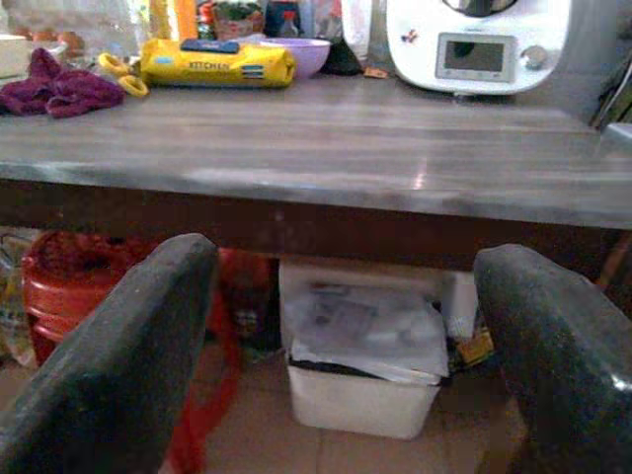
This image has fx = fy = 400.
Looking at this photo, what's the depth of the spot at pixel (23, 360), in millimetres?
I'd estimate 1002 millimetres.
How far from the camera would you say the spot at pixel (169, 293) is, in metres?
Depth: 0.073 metres.
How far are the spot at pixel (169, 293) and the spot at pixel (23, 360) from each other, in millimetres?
~1208 millimetres
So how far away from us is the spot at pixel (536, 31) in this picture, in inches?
The camera is 24.8 inches from the spot at pixel (536, 31).
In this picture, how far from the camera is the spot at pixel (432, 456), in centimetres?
Roughly 86.6 centimetres.
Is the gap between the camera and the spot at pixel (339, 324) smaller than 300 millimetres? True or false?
False
